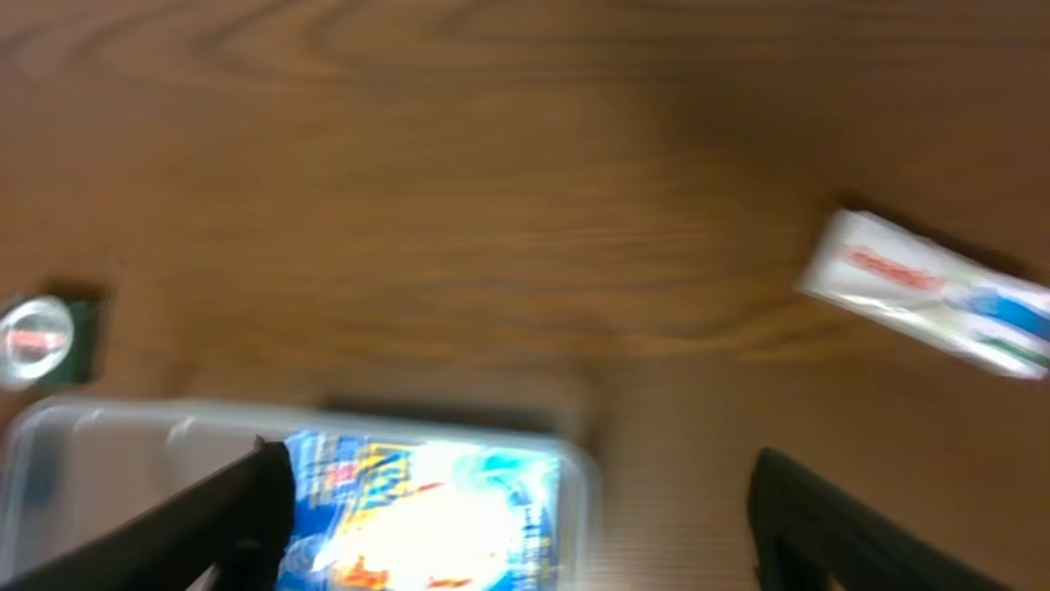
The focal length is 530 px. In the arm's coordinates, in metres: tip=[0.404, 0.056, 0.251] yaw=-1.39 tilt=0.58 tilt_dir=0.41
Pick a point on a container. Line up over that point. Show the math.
Container: at (104, 457)
Spot straight below the gripper: (577, 400)
Error right in the image ~ -0.351 m
Error up in the image ~ -0.050 m
Image right, in the arm's axes = (cos(yaw), sin(yaw)) = (cos(-1.39), sin(-1.39)) = (0.180, -0.984)
Image up, in the arm's axes = (-sin(yaw), cos(yaw)) = (0.984, 0.180)
Move = error right * image right + error up * image up = -0.351 * (0.180, -0.984) + (-0.050) * (0.984, 0.180) = (-0.112, 0.336) m
New position = tip + move = (0.404, 0.056) + (-0.112, 0.336) = (0.292, 0.392) m
Distance to move = sqrt((-0.112)**2 + 0.336**2) = 0.354 m
Lined up to begin with (within 0.02 m)? 0.354 >= 0.02, so no
